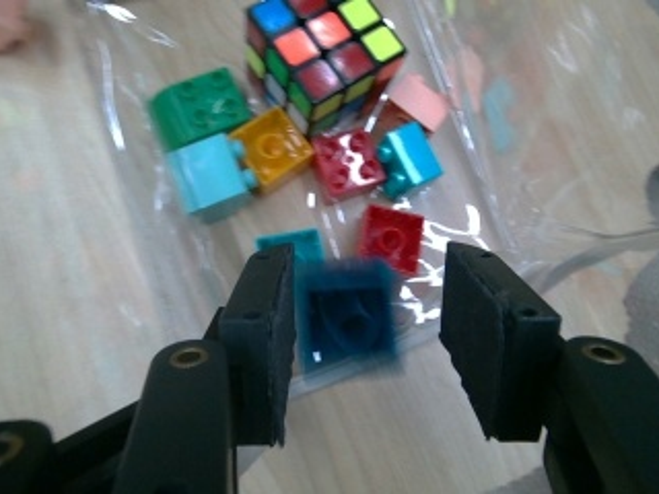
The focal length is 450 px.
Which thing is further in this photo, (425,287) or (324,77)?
(425,287)

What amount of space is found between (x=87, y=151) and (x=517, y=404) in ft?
0.79

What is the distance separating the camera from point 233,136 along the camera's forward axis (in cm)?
22.7

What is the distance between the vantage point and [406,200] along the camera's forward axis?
0.843 ft

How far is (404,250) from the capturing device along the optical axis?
0.23 meters

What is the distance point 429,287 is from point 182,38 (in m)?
0.20

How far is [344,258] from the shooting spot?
0.25 meters

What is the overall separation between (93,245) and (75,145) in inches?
2.18

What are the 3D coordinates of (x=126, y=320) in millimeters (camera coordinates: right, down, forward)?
(-102, 37, 226)

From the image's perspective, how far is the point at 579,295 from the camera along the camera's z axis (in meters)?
0.27

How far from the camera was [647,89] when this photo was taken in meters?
0.30

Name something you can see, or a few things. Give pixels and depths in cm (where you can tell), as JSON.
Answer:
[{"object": "puzzle cube", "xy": [324, 52], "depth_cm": 20.4}, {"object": "blurred dark blue brick", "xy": [347, 313]}]

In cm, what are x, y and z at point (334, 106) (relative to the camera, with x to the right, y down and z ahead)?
(0.3, -6.8, 21.5)

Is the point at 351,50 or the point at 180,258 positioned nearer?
the point at 351,50

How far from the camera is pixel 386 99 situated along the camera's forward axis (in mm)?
239

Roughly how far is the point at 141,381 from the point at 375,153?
0.546 feet

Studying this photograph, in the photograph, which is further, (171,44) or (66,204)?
(171,44)

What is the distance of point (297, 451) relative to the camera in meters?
0.23
